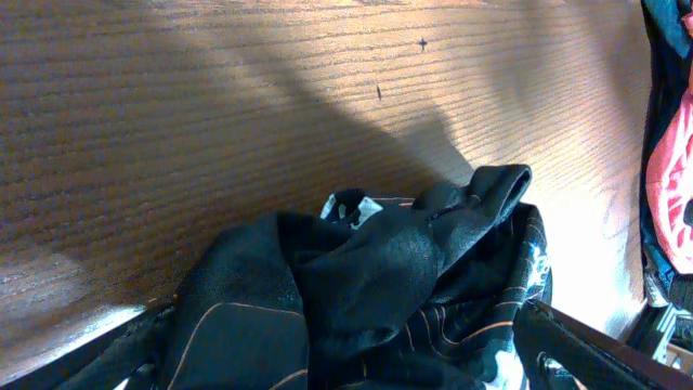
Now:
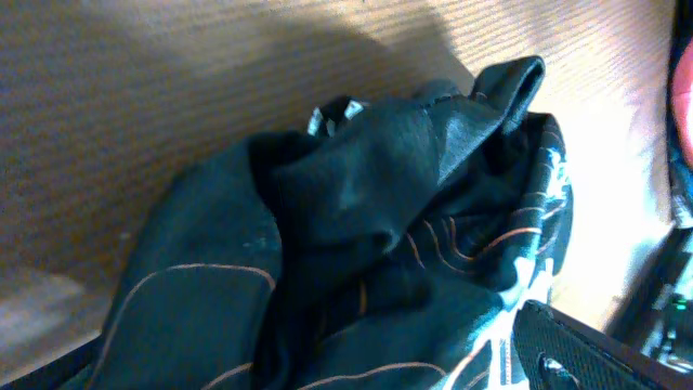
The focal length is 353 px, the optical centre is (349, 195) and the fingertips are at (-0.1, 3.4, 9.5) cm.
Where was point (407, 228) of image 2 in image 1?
[406, 321]
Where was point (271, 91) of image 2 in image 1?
[293, 175]
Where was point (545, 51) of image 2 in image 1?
[533, 142]
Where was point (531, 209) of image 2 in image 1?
[511, 303]
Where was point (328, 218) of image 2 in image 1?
[341, 311]
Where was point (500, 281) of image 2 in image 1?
[483, 371]
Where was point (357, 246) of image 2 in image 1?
[364, 334]
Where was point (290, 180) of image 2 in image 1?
[311, 273]
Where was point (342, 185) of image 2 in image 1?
[354, 286]
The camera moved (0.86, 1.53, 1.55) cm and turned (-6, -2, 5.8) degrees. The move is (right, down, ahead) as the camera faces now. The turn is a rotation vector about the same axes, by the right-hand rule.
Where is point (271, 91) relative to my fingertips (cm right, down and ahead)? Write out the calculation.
In image 1: (293, 175)
Lens distortion: small
Without the rotation = (293, 175) rotated by (6, 2, -5.8) degrees = (301, 143)
Disparity in y = 143 - 91 = 52 px
Pixels from centre = 143 - 195 = -52 px
Depth = (focal length * move down - pixels from centre * move ahead) / disparity = (353 * 1.53 - (-52) * 1.55) / 52 = (540.09 - (-80.6)) / 52 = 620.69 / 52 = 11.9 cm
Right of the camera = (x - centre x) * depth / focal length = (271 - 349) * 11.9 / 353 = -2.6 cm
Down from the camera = (y - centre y) * depth / focal length = (91 - 195) * 11.9 / 353 = -3.5 cm
From the fingertips = (right, down, depth) - fingertips = (-2.6, -3.5, 11.9) - (-0.1, 3.4, 9.5) = (-2.5, -6.9, 2.4) cm
Would closing now pinch that exact spot? no
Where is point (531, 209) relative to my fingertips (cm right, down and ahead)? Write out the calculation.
In image 1: (511, 303)
Lens distortion: small
Without the rotation = (511, 303) rotated by (6, 2, -5.8) degrees = (530, 248)
Disparity in y = 248 - 209 = 39 px
Pixels from centre = 248 - 195 = 53 px
Depth = (focal length * move down - pixels from centre * move ahead) / disparity = (353 * 1.53 - 53 * 1.55) / 39 = (540.09 - 82.15) / 39 = 457.94 / 39 = 11.7 cm
Right of the camera = (x - centre x) * depth / focal length = (531 - 349) * 11.7 / 353 = 6.0 cm
Down from the camera = (y - centre y) * depth / focal length = (209 - 195) * 11.7 / 353 = 0.5 cm
From the fingertips = (right, down, depth) - fingertips = (6.0, 0.5, 11.7) - (-0.1, 3.4, 9.5) = (6.1, -2.9, 2.2) cm
Would closing now pinch that exact spot? no
